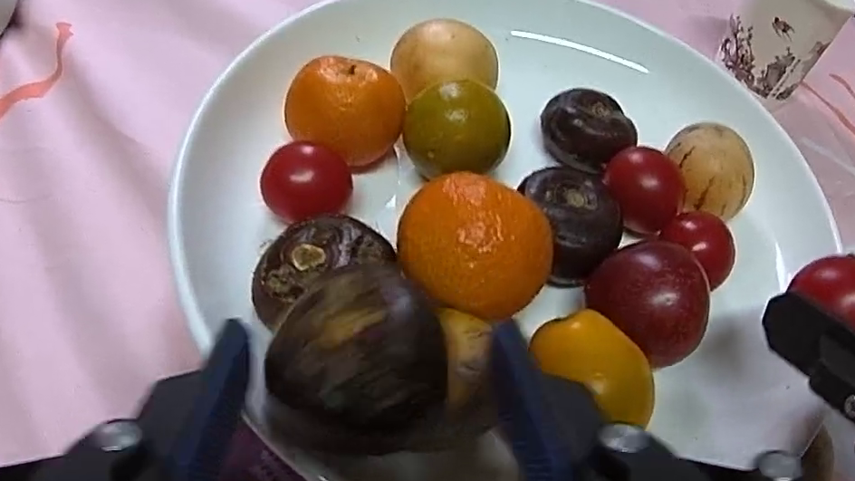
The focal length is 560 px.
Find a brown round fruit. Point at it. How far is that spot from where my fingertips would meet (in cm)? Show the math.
Where the fingertips would meet: pixel (366, 332), depth ≈ 13.1 cm
Brown round fruit: pixel (324, 244), depth ≈ 16.2 cm
Ahead = object depth - fingertip depth = 16.2 - 13.1 = 3.1 cm
Right of the fingertips ≈ -1.2 cm
Down from the fingertips ≈ -1.8 cm
Straight-line distance = sqrt(ahead^2 + right^2 + down^2) = sqrt(3.1^2 + (-1.2)^2 + (-1.8)^2) = 3.8 cm
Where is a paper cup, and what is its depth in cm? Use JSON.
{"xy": [792, 6], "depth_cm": 20.9}
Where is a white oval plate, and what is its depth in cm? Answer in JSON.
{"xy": [732, 403], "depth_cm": 14.7}
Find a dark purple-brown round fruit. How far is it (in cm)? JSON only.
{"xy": [581, 125], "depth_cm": 20.5}
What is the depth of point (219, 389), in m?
0.091
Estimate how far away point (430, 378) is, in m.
0.111
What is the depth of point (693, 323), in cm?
13.9
